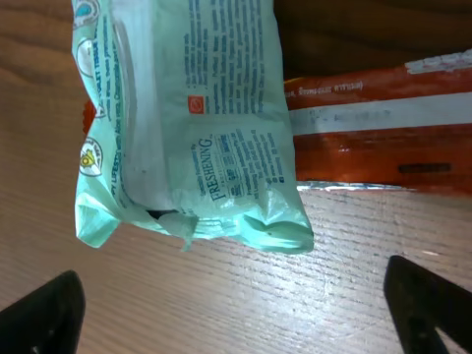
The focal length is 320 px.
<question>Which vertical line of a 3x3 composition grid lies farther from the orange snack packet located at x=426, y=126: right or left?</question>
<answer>left</answer>
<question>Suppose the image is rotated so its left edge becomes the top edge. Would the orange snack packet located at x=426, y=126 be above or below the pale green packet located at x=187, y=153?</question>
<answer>below</answer>
